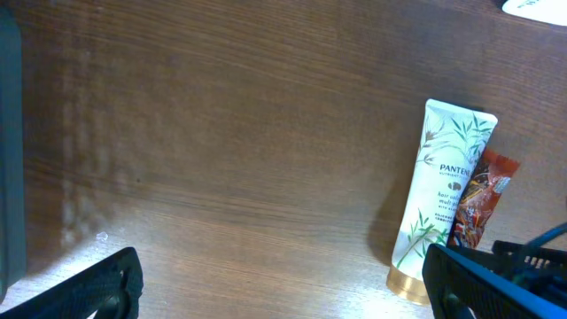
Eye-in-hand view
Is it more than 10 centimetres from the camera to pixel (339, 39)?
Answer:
Yes
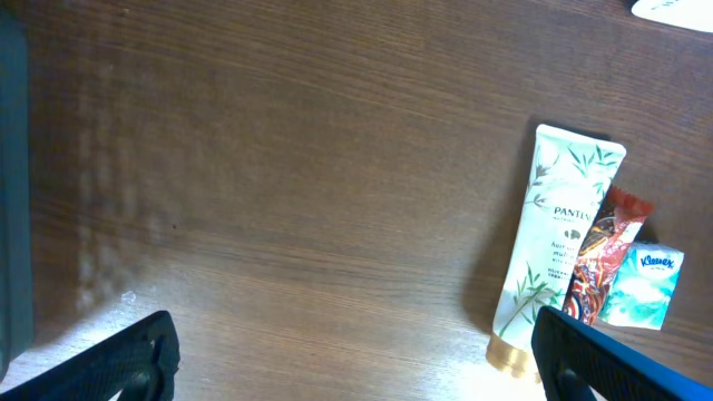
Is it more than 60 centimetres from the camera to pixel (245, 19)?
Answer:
No
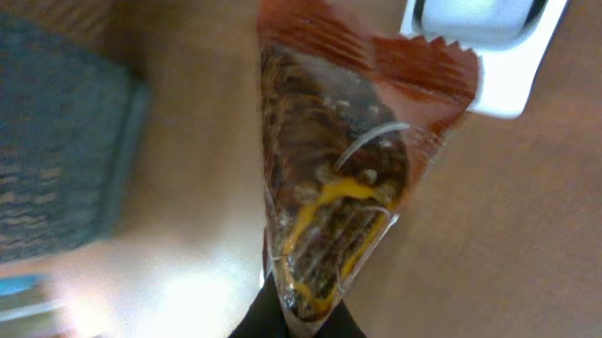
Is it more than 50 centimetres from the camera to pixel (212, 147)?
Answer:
No
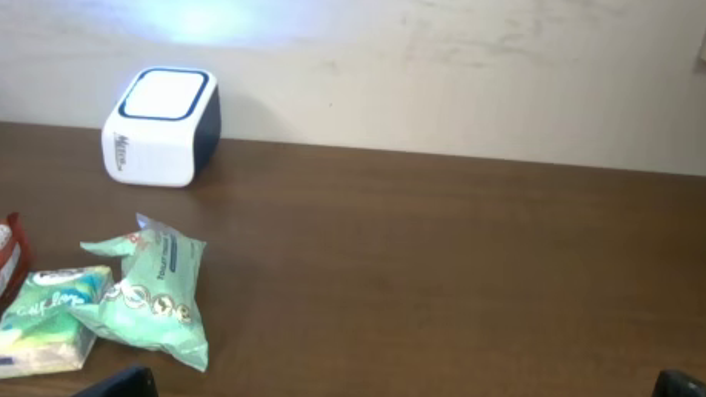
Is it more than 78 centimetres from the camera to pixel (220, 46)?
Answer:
No
